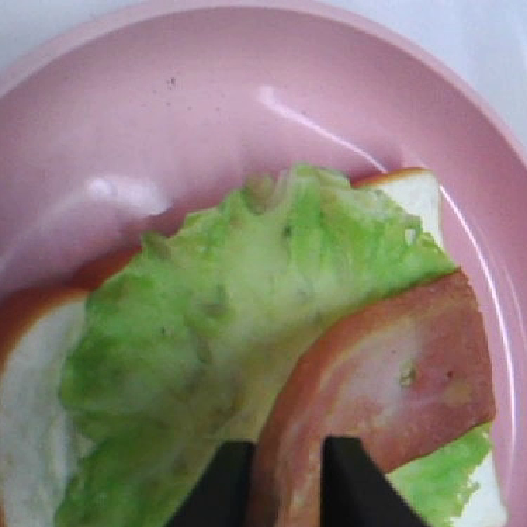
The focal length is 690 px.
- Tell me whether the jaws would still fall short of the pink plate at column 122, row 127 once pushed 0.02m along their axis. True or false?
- true
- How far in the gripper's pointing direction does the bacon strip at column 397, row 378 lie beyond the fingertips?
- Looks like 0.042m.
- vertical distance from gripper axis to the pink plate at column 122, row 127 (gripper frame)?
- A correction of 0.055m up.
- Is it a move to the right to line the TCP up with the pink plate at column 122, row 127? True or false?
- false
